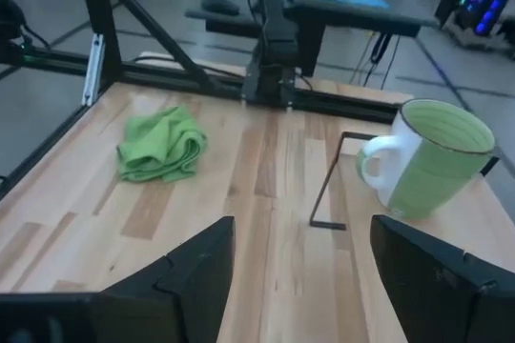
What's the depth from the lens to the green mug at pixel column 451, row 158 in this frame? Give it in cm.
Approx. 26.1 cm
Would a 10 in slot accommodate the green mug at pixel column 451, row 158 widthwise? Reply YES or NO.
YES
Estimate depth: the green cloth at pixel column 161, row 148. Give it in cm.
Approx. 51.7 cm
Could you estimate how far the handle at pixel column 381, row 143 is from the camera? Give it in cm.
Approx. 28.2 cm
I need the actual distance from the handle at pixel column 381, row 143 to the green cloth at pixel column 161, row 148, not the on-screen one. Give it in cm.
Approx. 37.0 cm
